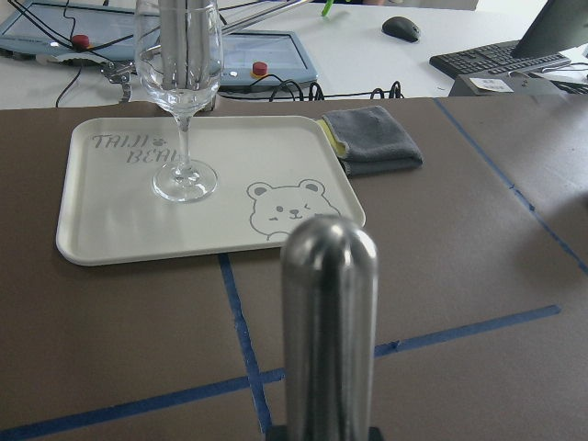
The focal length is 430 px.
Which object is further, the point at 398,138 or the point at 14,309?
the point at 398,138

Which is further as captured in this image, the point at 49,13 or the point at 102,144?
the point at 49,13

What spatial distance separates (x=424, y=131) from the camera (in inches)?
25.09

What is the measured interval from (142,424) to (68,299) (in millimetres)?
129

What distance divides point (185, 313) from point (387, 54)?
0.900m

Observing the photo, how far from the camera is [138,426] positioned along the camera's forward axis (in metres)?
0.302

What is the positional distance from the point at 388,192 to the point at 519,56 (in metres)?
0.514

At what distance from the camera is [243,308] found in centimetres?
38.2

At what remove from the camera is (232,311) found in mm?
377

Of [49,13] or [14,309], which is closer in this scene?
[14,309]

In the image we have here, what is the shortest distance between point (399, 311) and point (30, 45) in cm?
82.3

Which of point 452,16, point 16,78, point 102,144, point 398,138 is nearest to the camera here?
point 102,144

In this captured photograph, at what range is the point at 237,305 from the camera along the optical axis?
383mm

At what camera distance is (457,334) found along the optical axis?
0.394 meters

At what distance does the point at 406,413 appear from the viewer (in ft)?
1.103

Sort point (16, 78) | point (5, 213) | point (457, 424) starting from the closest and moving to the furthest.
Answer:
point (457, 424) < point (5, 213) < point (16, 78)

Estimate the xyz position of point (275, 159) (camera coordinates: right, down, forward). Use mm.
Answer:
(-24, -80, 534)

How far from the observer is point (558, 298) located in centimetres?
44.4

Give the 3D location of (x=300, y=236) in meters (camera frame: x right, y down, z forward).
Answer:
(0.001, 0.003, 0.092)

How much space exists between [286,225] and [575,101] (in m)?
0.671

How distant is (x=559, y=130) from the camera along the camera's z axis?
0.705m

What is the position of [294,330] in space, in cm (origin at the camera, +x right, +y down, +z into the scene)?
(0.0, 2.3, 9.2)

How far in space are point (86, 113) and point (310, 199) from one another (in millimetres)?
310
